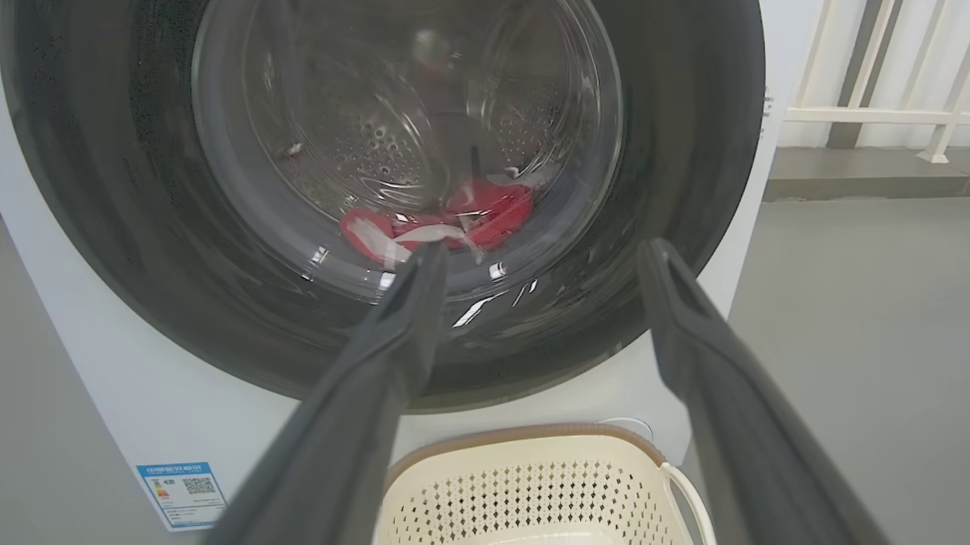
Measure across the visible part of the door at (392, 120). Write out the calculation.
Actual size ≈ 46.7 cm
Endpoints: (12, 120), (761, 120)
Size in the image = 761 − 12 = 749 px
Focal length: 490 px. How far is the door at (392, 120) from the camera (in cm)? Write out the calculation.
Distance = focal length × actual size ÷ size in the image = 490 × 46.7 ÷ 749 = 30.6 cm
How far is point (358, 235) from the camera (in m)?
0.451
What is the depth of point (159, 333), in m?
0.389
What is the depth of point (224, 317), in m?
0.357
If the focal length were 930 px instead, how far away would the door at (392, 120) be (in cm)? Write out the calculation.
Distance = focal length × actual size ÷ size in the image = 930 × 46.7 ÷ 749 = 58.0 cm
